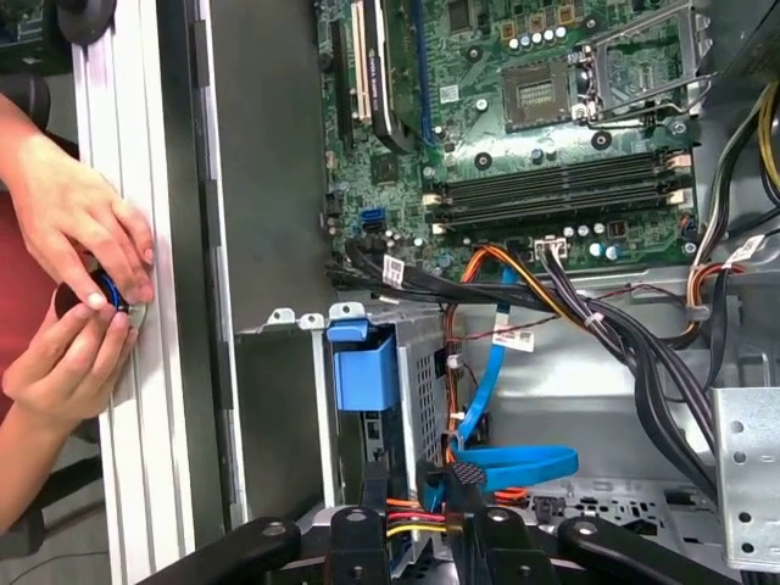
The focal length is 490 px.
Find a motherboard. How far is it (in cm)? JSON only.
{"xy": [521, 124], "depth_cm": 32.0}
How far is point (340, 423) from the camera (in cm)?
22.1
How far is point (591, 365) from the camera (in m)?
0.32
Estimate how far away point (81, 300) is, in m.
0.41
